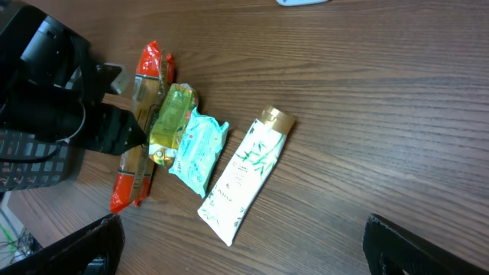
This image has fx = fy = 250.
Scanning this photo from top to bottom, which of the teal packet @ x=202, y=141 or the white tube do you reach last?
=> the white tube
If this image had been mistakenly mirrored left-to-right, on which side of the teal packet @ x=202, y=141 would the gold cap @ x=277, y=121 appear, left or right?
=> left
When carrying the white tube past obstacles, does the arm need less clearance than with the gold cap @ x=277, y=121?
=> no
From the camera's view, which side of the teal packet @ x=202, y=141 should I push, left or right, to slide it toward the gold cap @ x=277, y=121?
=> left
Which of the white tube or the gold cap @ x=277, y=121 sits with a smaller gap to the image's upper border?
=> the gold cap
